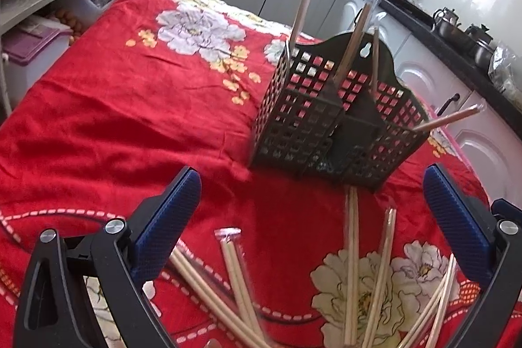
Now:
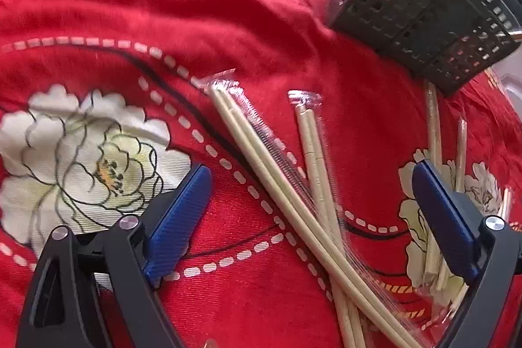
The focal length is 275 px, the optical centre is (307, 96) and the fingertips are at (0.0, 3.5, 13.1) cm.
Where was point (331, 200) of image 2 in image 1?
[249, 302]
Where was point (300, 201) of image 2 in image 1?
[224, 305]
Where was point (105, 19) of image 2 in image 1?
[85, 194]
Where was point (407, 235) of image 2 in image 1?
[321, 319]
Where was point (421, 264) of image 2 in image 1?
[339, 338]
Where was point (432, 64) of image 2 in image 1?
[349, 172]
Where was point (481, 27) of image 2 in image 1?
[382, 135]
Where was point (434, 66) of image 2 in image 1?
[352, 173]
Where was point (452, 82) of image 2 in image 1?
[374, 179]
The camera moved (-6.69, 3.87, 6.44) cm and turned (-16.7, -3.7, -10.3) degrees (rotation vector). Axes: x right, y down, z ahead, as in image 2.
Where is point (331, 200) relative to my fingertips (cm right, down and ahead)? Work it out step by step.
In image 1: (249, 302)
Lens distortion: too large to triangulate
Estimated depth ≈ 13.6 cm
Right of the camera ≈ 1.2 cm
Down from the camera ≈ 5.5 cm
From the fingertips = (right, down, depth) − fingertips = (1.2, 5.5, 13.6) − (0.0, 3.5, 13.1) = (1.2, 2.0, 0.5) cm
Between the fingers? no
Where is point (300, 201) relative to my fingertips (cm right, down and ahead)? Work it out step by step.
In image 1: (224, 305)
Lens distortion: too large to triangulate
Estimated depth ≈ 12.1 cm
Right of the camera ≈ -0.3 cm
Down from the camera ≈ 4.9 cm
From the fingertips = (right, down, depth) − fingertips = (-0.3, 4.9, 12.1) − (0.0, 3.5, 13.1) = (-0.3, 1.4, -1.0) cm
Between the fingers? maybe
